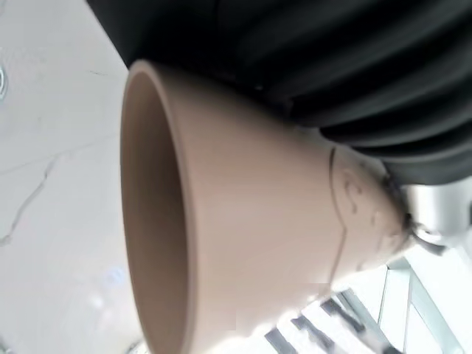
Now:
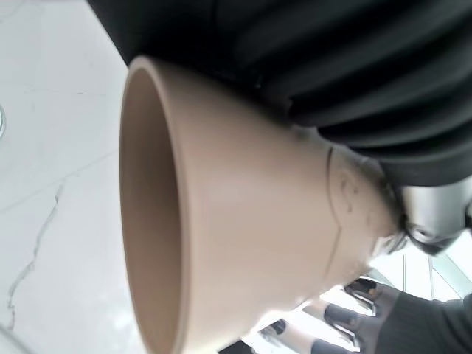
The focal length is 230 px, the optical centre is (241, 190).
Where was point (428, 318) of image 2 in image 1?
out of view
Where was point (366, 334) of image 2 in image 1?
out of view
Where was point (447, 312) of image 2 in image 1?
out of view
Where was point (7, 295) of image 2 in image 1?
out of view
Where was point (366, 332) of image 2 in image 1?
out of view
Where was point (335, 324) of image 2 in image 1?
out of view
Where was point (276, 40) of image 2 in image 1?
on the gripper
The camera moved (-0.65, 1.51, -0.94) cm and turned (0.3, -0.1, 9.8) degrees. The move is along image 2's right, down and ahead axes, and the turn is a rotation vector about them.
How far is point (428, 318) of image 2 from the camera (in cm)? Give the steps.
Same point in image 1: out of view, so can't triangulate
Depth ≈ 12.7 cm
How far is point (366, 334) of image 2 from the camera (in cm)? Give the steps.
Same point in image 1: out of view, so can't triangulate
Depth ≈ 13.5 cm
